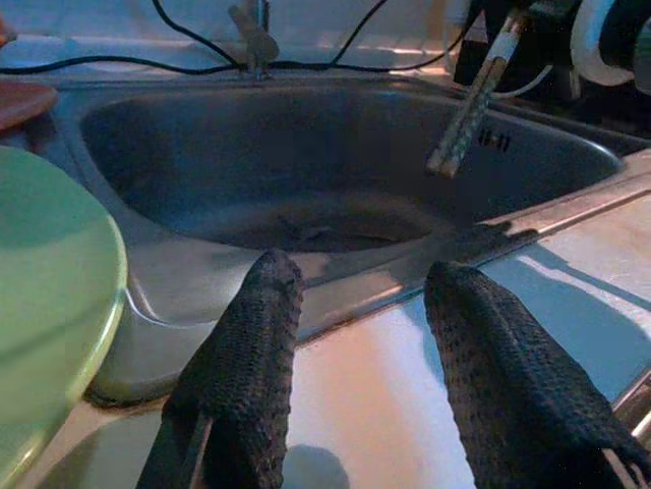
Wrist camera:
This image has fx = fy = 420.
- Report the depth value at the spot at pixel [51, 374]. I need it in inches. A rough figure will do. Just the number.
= 4
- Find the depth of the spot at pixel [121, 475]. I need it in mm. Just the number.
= 99
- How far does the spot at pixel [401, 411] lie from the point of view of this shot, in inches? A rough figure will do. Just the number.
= 5
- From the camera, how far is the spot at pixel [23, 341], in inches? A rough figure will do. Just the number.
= 5
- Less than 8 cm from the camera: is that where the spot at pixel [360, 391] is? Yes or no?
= No
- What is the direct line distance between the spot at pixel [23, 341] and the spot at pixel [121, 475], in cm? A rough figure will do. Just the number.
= 5
